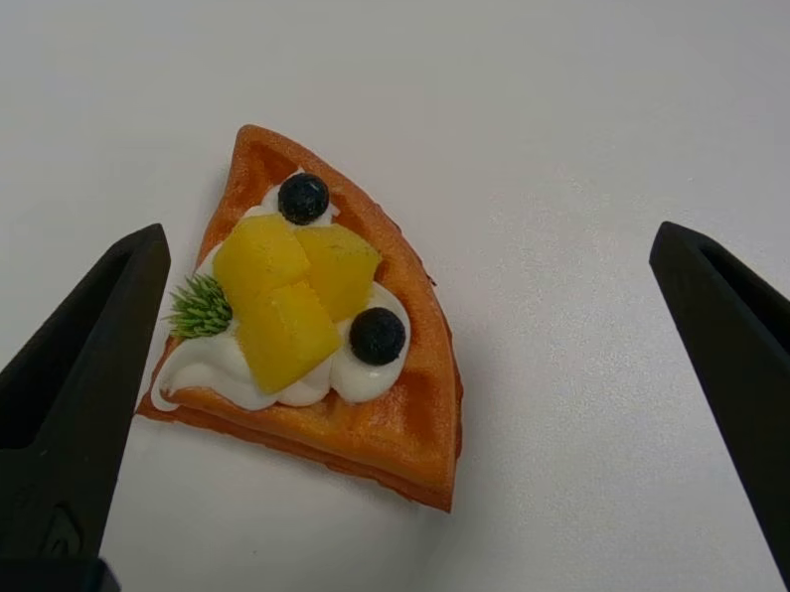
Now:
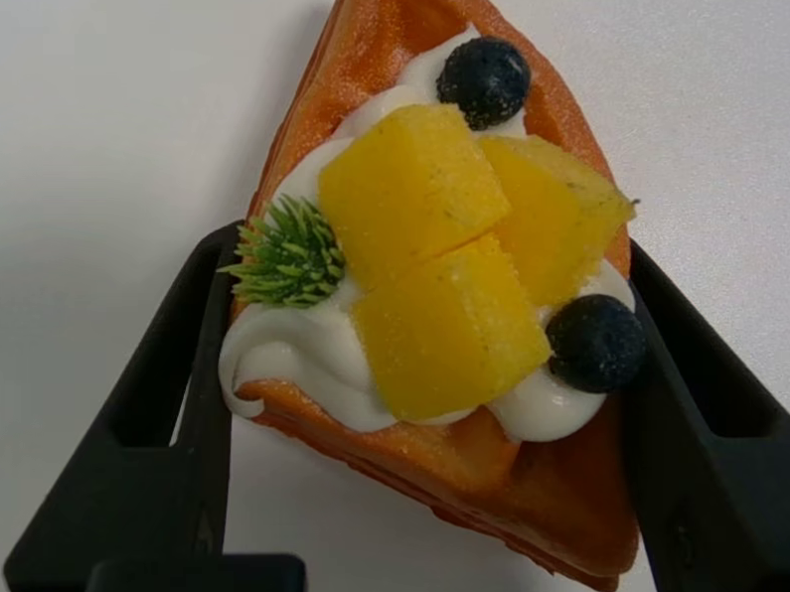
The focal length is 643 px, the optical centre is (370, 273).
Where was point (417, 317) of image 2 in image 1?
[261, 328]
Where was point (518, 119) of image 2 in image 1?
[326, 215]
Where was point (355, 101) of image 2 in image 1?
[235, 220]
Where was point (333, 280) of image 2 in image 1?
[225, 318]
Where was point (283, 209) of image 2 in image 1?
[194, 280]
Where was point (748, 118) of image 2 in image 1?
[518, 197]
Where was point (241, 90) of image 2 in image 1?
[185, 225]
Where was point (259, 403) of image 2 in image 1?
[190, 402]
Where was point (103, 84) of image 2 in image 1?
[99, 233]
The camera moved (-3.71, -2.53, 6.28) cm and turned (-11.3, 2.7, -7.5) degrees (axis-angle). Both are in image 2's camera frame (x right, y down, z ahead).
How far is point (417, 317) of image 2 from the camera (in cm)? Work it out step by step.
Same point in image 1: (261, 328)
Lens distortion: small
Corrected for the turn = (261, 328) rotated by (11.3, -2.7, 7.5) degrees = (231, 184)
Parallax in x = 231 - 417 = -186 px
Pixels from centre = 231 - 370 = -139 px
Depth = (focal length · move right - pixels from centre · move ahead) / parallax = (643 · (-3.71) - (-139) · 6.28) / (-186) = (-2385.53 - (-872.92)) / (-186) = -1512.61 / (-186) = 8.1 cm
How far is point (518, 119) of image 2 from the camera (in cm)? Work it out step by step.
Same point in image 1: (326, 215)
Lens distortion: small
Corrected for the turn = (326, 215) rotated by (11.3, -2.7, 7.5) degrees = (310, 75)
Parallax in x = 310 - 518 = -208 px
Pixels from centre = 310 - 370 = -60 px
Depth = (focal length · move right - pixels from centre · move ahead) / parallax = (643 · (-3.71) - (-60) · 6.28) / (-208) = (-2385.53 - (-376.8)) / (-208) = -2008.73 / (-208) = 9.7 cm
